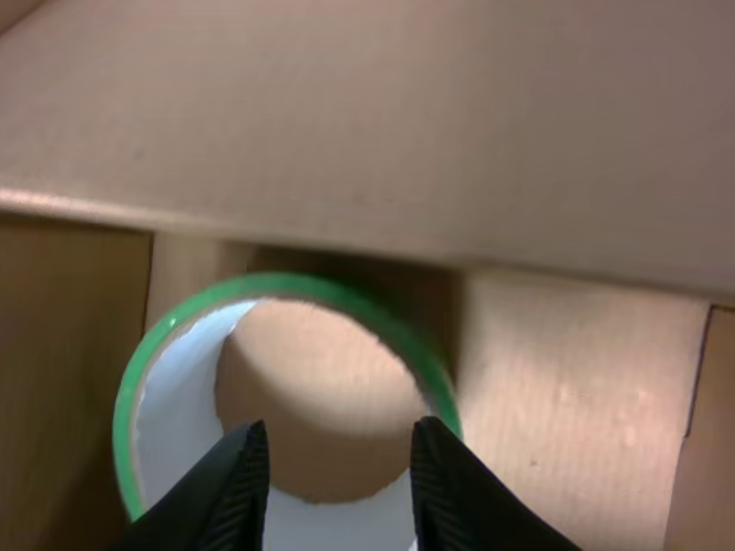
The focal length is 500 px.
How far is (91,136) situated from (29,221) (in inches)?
1.97

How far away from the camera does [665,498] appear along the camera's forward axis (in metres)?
0.16

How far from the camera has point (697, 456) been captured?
6.01 inches

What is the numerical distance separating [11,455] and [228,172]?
10.2cm

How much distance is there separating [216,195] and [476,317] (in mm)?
109

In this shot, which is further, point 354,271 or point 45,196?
point 354,271

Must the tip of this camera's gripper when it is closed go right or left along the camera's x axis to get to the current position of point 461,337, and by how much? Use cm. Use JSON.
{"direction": "right", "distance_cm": 3.6}

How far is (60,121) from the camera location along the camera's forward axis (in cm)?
8.7

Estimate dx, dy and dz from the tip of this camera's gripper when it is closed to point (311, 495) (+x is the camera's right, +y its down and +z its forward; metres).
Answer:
(-0.014, 0.043, 0.079)

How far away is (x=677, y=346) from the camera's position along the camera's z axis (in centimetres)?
15.9

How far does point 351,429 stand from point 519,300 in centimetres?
7.1

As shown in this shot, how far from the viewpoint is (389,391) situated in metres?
0.17

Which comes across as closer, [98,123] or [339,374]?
[98,123]

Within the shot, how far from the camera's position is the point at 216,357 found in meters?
0.17

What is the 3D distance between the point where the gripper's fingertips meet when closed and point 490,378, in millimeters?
84

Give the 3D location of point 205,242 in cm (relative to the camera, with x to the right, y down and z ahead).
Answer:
(-5.7, -1.2, 17.3)

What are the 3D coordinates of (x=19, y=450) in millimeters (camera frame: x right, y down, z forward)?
(-91, 46, 124)

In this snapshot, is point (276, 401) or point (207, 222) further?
point (276, 401)

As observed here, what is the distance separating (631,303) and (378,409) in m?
0.09

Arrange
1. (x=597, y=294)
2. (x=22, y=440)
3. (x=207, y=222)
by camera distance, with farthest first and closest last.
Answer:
(x=597, y=294) → (x=22, y=440) → (x=207, y=222)

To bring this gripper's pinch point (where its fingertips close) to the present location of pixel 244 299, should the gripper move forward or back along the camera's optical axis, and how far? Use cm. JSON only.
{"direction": "forward", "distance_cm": 2.7}

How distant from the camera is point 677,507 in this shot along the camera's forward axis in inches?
6.30

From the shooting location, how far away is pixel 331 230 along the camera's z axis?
0.07 m

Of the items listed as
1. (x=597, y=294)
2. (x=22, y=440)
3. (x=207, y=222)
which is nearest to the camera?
(x=207, y=222)

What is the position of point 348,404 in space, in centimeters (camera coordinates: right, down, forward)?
(-0.7, 4.4, 17.1)

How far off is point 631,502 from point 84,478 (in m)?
0.17

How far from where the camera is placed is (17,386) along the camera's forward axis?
121mm
